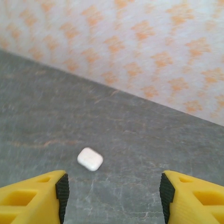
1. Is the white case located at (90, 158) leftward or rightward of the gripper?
left
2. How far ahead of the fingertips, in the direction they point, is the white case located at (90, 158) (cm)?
28.0
